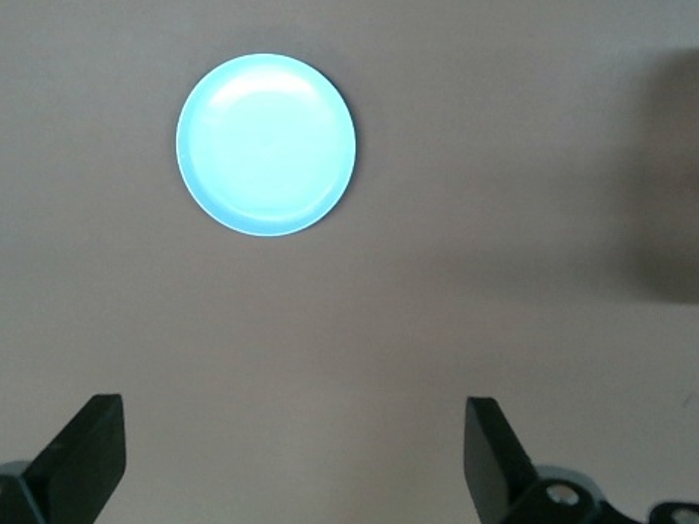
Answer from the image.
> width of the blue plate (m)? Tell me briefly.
0.185 m wide.
